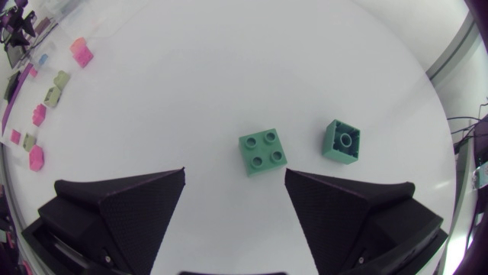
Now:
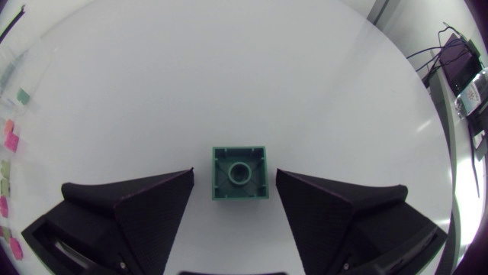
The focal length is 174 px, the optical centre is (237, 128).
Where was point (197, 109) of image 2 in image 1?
[317, 94]
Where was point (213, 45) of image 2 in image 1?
[327, 54]
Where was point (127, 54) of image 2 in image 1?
[256, 30]
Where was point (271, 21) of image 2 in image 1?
[363, 51]
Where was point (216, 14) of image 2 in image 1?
[326, 29]
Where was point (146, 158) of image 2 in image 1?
[277, 112]
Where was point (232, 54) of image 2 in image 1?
[339, 66]
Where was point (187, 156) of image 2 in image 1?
[308, 121]
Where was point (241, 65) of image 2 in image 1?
[344, 77]
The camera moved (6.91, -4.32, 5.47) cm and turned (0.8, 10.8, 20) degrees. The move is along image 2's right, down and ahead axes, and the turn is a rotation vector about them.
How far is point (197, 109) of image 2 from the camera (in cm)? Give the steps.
Same point in image 1: (317, 94)
Lens distortion: too large to triangulate
Estimated depth ≈ 13.6 cm
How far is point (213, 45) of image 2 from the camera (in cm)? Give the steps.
Same point in image 1: (327, 54)
Lens distortion: too large to triangulate
Estimated depth ≈ 17.0 cm
